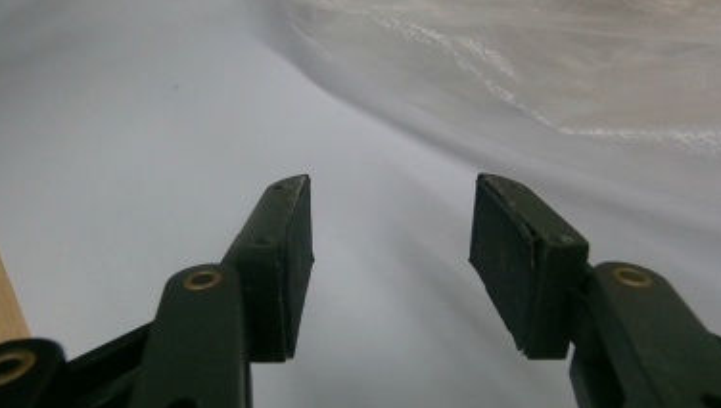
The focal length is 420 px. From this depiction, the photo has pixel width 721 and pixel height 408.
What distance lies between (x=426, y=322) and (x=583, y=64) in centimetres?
11.8

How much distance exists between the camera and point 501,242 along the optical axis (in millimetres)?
85

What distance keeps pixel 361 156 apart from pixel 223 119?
0.07 metres

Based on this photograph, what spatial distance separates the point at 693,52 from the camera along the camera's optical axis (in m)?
0.15

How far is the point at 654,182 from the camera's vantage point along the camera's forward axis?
137 mm

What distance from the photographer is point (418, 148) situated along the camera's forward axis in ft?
0.54

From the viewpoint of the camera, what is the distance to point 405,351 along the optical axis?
0.440ft

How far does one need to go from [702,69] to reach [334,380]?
171mm

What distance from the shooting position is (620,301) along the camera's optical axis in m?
0.06

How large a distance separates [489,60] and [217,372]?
0.534 ft

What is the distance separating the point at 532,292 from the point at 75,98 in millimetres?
260

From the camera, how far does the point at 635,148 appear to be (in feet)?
0.47

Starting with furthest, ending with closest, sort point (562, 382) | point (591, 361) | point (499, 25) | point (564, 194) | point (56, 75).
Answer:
1. point (56, 75)
2. point (499, 25)
3. point (564, 194)
4. point (562, 382)
5. point (591, 361)

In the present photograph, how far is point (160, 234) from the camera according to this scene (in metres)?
0.18

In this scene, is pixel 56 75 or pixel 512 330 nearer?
pixel 512 330

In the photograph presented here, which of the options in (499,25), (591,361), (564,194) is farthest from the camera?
(499,25)

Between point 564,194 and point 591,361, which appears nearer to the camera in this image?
point 591,361

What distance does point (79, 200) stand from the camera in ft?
0.66

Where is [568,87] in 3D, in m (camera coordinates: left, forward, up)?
(-0.081, 0.158, 0.045)

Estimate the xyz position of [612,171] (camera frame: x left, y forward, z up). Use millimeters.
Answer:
(-88, 142, 11)

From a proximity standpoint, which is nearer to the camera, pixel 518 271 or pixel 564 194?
pixel 518 271

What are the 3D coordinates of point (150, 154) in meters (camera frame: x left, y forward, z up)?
(0.101, 0.201, 0.024)

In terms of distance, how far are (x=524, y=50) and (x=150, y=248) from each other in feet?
0.58
